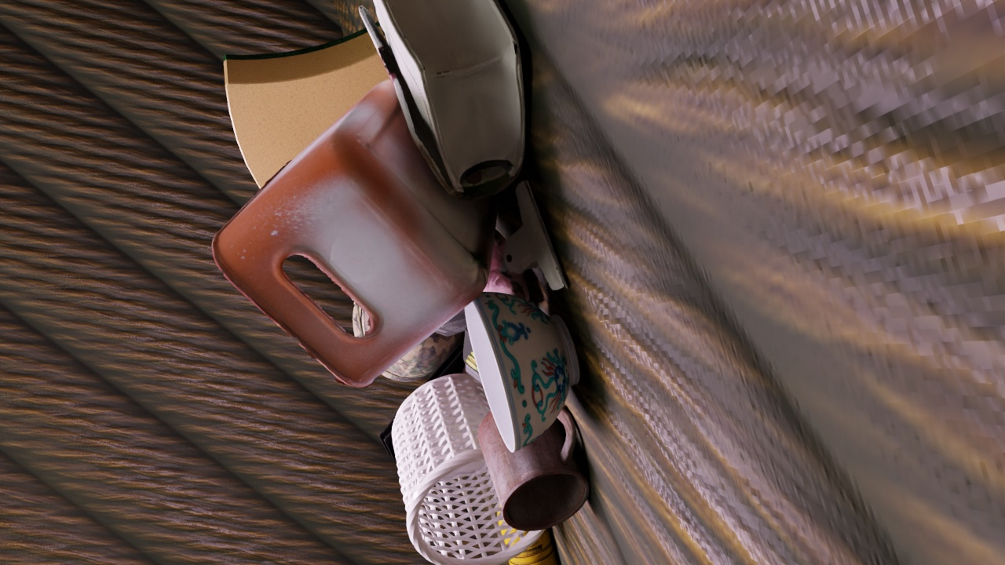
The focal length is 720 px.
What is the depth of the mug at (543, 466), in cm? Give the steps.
Edge pixels: (563, 410), (562, 522)
True span ≈ 11.5 cm
Apparent span = √((563 - 562)² + (522 - 410)²) = 112 px
Distance = focal length · true span / apparent span = 720 · 11.5 / 112 = 73.9 cm
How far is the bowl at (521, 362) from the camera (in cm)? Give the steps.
Edge pixels: (485, 291), (534, 440)
True span ≈ 13.9 cm
Apparent span = √((534 - 485)² + (440 - 291)²) = 157 px
Distance = focal length · true span / apparent span = 720 · 13.9 / 157 = 63.7 cm
